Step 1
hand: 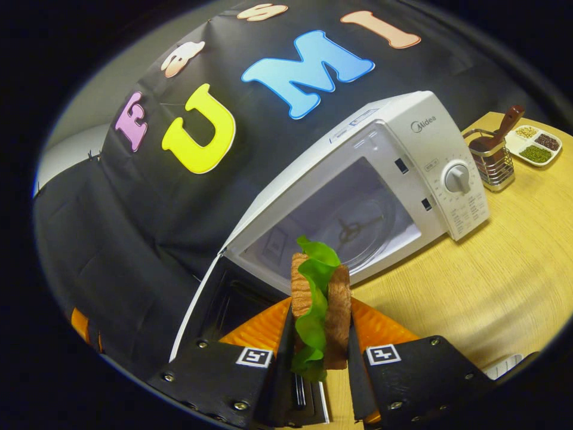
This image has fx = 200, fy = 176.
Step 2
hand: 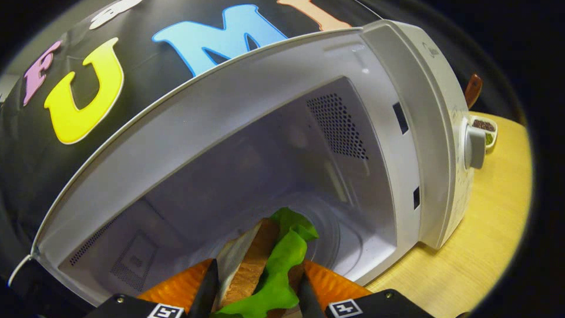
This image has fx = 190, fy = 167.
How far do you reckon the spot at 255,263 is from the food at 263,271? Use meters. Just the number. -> 0.009
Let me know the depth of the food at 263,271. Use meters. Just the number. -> 0.093
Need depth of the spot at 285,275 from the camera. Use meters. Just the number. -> 0.090
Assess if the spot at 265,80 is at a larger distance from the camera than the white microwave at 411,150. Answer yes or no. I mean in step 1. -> Yes
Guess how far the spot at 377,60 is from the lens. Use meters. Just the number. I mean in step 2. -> 0.091
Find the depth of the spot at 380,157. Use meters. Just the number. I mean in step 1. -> 0.182
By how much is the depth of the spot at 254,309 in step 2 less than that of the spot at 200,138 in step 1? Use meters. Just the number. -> 0.507
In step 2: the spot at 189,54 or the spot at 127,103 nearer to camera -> spot at 127,103
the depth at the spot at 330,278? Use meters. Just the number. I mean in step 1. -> 0.120
